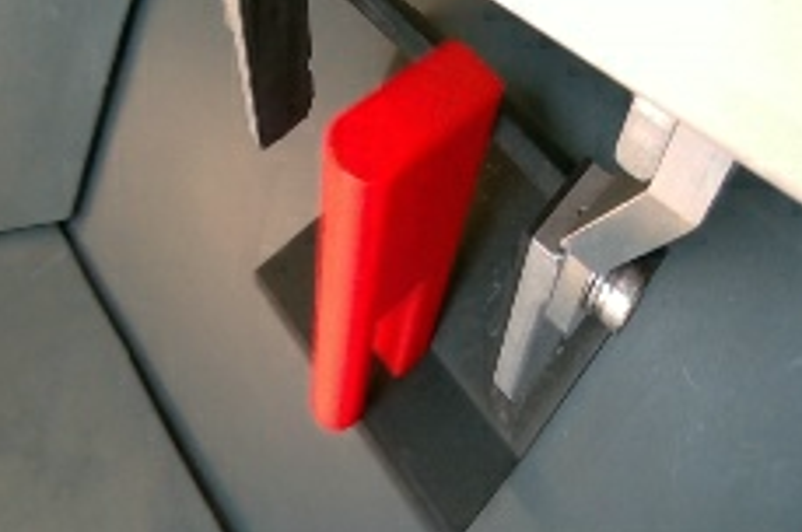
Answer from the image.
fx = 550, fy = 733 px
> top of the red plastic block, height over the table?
4.2 inches.
